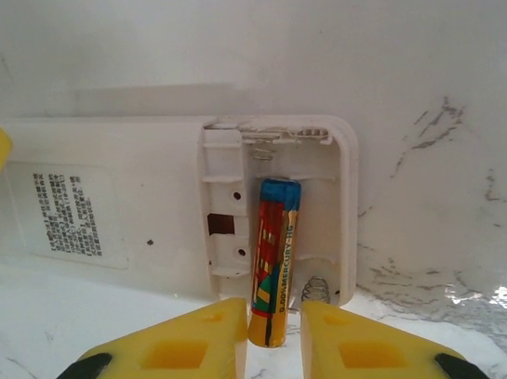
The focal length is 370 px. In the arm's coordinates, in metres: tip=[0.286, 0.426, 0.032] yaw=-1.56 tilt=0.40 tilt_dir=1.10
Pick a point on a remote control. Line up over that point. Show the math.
Remote control: at (142, 183)
Spot straight below the gripper: (277, 314)
Error right in the picture: about -0.036 m
Error up in the picture: about 0.032 m
Picture right, in the arm's axes = (cos(yaw), sin(yaw)) = (cos(-1.56), sin(-1.56)) = (0.011, -1.000)
Picture up, in the arm's axes = (-sin(yaw), cos(yaw)) = (1.000, 0.011)
Move = error right * picture right + error up * picture up = -0.036 * (0.011, -1.000) + 0.032 * (1.000, 0.011) = (0.032, 0.036) m
New position = tip + move = (0.286, 0.426) + (0.032, 0.036) = (0.318, 0.462) m
Distance to move = sqrt(0.032^2 + 0.036^2) = 0.048 m
Lined up already (within 0.02 m)? 0.048 >= 0.02, so no
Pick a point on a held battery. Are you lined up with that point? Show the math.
Held battery: at (273, 247)
Spot straight below the gripper: (277, 314)
Error right in the picture: about -0.002 m
Error up in the picture: about 0.018 m
Picture right, in the arm's axes = (cos(yaw), sin(yaw)) = (cos(-1.56), sin(-1.56)) = (0.011, -1.000)
Picture up, in the arm's axes = (-sin(yaw), cos(yaw)) = (1.000, 0.011)
Move = error right * picture right + error up * picture up = -0.002 * (0.011, -1.000) + 0.018 * (1.000, 0.011) = (0.018, 0.002) m
New position = tip + move = (0.286, 0.426) + (0.018, 0.002) = (0.304, 0.428) m
Distance to move = sqrt(0.018^2 + 0.002^2) = 0.018 m
Lined up (within 0.02 m)? 0.018 < 0.02, so yes
